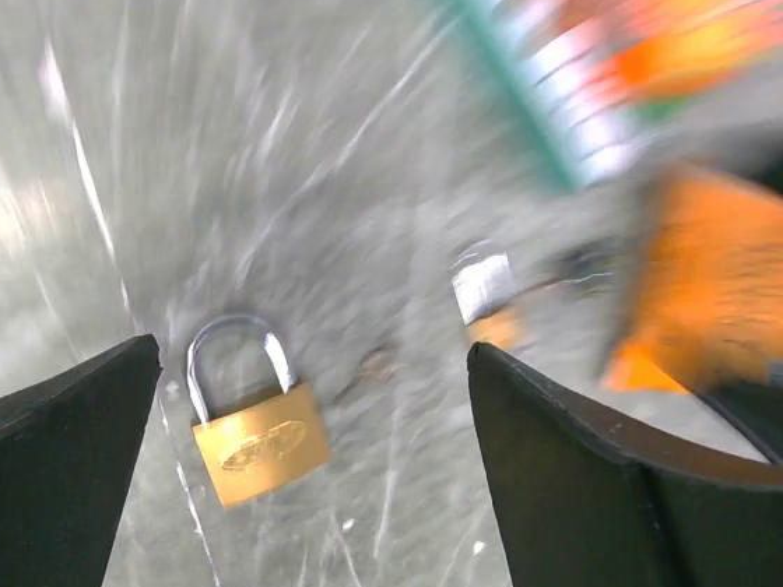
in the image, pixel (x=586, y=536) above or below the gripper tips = below
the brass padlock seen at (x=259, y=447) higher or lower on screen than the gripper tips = lower
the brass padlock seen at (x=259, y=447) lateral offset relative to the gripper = left by 0.036 meters
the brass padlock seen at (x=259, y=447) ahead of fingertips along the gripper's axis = 0.042 meters
